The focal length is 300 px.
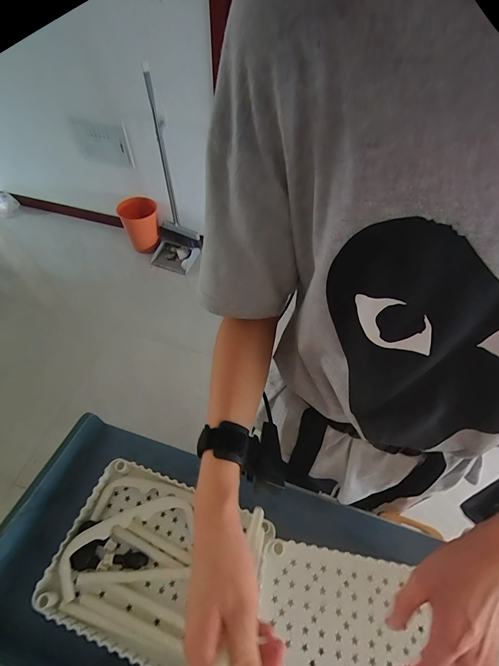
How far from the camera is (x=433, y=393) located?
0.280 meters

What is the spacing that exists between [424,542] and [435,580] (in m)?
0.212

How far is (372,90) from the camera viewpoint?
6.51 inches

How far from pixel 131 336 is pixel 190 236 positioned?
0.791 meters

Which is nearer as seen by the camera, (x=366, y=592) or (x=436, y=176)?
(x=436, y=176)

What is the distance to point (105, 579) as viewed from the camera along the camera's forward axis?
0.424 metres

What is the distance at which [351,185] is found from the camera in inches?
7.66

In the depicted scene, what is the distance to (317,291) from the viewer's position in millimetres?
270

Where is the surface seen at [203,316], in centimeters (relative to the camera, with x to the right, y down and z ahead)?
(-34.7, -12.3, 227.4)

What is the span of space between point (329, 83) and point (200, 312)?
82.29 inches

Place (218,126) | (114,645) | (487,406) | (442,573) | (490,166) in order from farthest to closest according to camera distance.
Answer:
(114,645), (442,573), (487,406), (218,126), (490,166)

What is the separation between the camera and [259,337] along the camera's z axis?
0.371 metres

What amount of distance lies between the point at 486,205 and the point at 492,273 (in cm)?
4.6

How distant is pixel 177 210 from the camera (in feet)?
6.329

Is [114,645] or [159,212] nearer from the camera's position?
[114,645]

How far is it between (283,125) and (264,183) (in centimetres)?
4.4

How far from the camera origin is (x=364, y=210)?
19.7 centimetres

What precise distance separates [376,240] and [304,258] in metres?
0.092

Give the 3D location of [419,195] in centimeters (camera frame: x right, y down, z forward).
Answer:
(10.1, -8.2, 18.0)

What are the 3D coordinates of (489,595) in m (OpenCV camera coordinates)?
(0.218, 0.238, 0.276)

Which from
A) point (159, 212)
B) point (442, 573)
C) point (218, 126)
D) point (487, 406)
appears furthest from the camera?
point (159, 212)

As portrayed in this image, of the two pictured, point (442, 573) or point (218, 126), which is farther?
point (442, 573)

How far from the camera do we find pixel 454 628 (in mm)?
270
